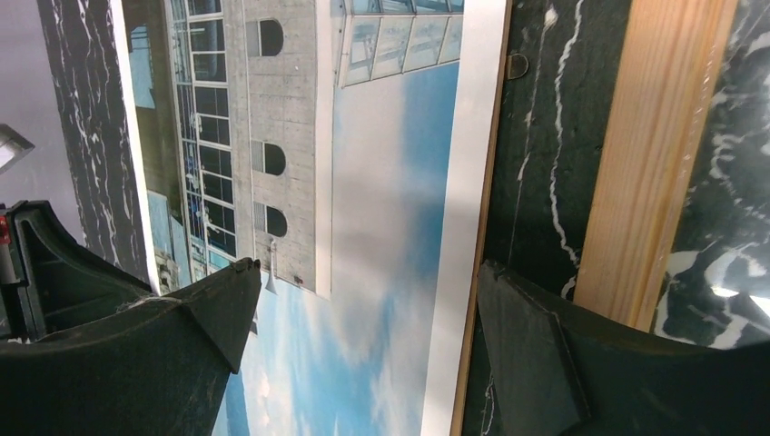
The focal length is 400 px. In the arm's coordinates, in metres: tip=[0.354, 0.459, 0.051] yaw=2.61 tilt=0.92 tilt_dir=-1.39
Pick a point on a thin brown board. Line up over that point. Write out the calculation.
Thin brown board: at (677, 32)
Going straight down, the gripper lands at: (407, 252)
Error right in the picture ≈ 0.085 m
Error up in the picture ≈ 0.076 m
Picture right, in the arm's axes = (cos(yaw), sin(yaw)) = (cos(2.61), sin(2.61)) = (-0.862, 0.507)
Picture up, in the arm's axes = (-sin(yaw), cos(yaw)) = (-0.507, -0.862)
Move = error right * picture right + error up * picture up = 0.085 * (-0.862, 0.507) + 0.076 * (-0.507, -0.862) = (-0.112, -0.022) m
New position = tip + move = (0.354, 0.459) + (-0.112, -0.022) = (0.242, 0.437) m
Distance to move = sqrt((-0.112)^2 + (-0.022)^2) = 0.114 m
Already lined up (within 0.02 m)? 0.114 >= 0.02, so no
